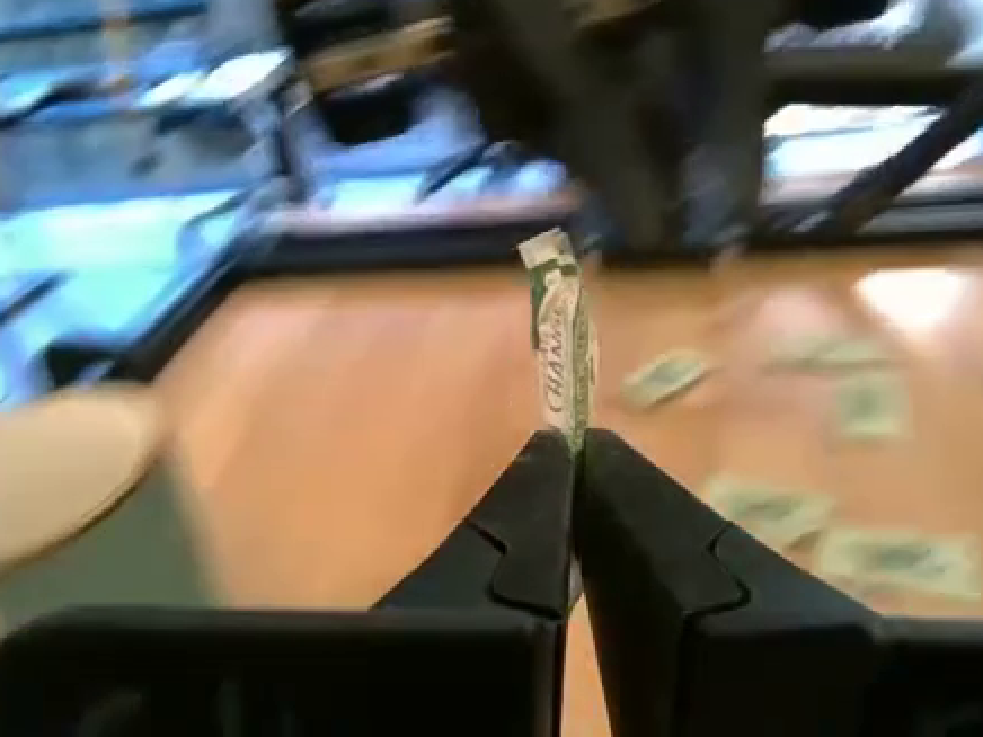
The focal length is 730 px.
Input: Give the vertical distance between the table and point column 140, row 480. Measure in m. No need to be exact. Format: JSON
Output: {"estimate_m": 0.11}
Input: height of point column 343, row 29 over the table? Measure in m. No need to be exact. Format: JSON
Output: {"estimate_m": 0.24}
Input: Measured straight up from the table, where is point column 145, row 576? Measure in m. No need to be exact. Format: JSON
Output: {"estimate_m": 0.08}
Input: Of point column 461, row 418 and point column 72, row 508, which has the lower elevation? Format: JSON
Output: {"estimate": "point column 461, row 418"}
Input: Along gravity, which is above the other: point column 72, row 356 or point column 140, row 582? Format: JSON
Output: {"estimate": "point column 140, row 582"}
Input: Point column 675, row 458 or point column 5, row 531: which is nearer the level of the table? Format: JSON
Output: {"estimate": "point column 675, row 458"}
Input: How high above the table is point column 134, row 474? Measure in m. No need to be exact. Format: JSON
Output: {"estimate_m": 0.11}
